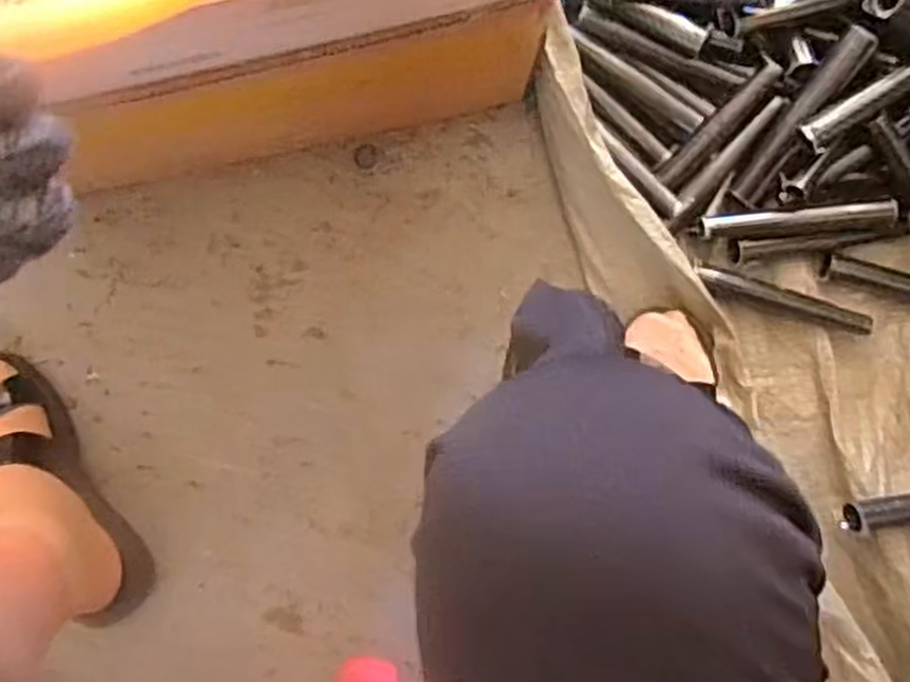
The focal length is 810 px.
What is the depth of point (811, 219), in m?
0.64
